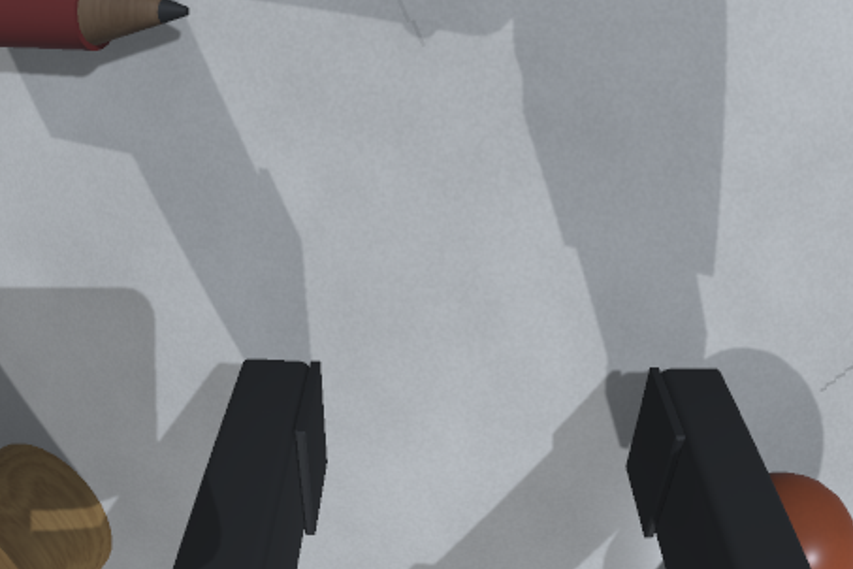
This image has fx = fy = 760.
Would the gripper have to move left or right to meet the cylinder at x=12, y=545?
left
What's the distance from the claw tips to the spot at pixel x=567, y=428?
roughly 1.8 cm
